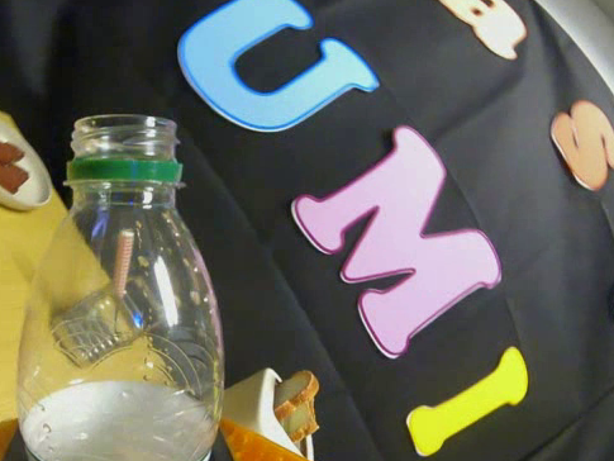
depth from camera for the spot at <295, 340>
696 millimetres
From the camera, how far is the spot at <34, 47>?
721 millimetres
closer to camera: the spot at <300, 315> or the spot at <123, 234>?
The spot at <123, 234>
Tell me the distance from the camera to the spot at <182, 90>.
706 millimetres
Less than 120 millimetres between the lens and the spot at <29, 391>? Reply YES or NO.
YES
